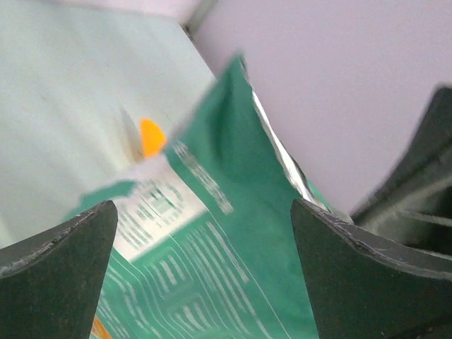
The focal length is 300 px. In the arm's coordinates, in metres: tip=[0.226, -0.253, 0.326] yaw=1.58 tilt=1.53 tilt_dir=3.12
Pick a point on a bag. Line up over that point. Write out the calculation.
Bag: pixel (205, 278)
Going straight down, the gripper lands at: (128, 266)
Error right in the picture ~ 0.043 m
Error up in the picture ~ -0.009 m
Picture right, in the arm's axes = (cos(yaw), sin(yaw)) = (cos(1.58), sin(1.58)) = (-0.009, 1.000)
Picture up, in the arm's axes = (-sin(yaw), cos(yaw)) = (-1.000, -0.009)
Move = error right * picture right + error up * picture up = 0.043 * (-0.009, 1.000) + (-0.009) * (-1.000, -0.009) = (0.009, 0.043) m
Goal = tip + move = (0.226, -0.253) + (0.009, 0.043) = (0.235, -0.210) m
Distance to move = sqrt(0.009**2 + 0.043**2) = 0.044 m
Lined up before the move (within 0.02 m)? 0.044 >= 0.02, so no
